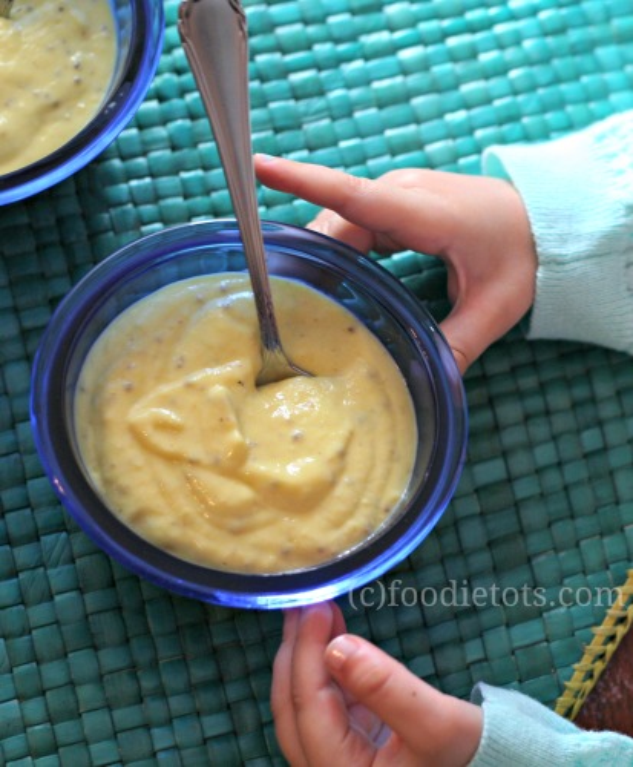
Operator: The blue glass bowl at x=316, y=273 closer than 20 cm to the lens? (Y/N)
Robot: N
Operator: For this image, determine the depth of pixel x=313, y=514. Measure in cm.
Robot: 43.7 cm
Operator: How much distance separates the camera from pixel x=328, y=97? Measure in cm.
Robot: 51.5 cm
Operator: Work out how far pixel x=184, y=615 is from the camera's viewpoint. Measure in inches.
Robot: 18.6 in
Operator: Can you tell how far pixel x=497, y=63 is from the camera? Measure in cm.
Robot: 52.8 cm
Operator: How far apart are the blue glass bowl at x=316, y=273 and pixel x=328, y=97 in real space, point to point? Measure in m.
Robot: 0.075 m
